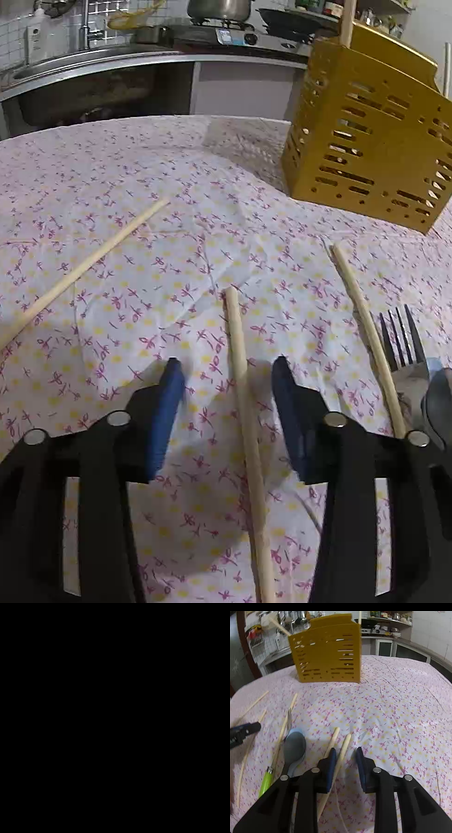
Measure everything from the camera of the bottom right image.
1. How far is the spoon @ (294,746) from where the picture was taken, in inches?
The camera is 4.9 in from the spoon @ (294,746).
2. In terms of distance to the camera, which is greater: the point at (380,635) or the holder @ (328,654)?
The point at (380,635) is the farther one.
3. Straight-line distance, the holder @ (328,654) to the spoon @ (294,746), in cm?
Roughly 17.7 cm in a straight line.
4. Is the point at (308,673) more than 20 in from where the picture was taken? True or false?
False.
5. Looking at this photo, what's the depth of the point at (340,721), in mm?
153 mm from the camera.
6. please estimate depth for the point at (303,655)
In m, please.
It's 0.185 m away.
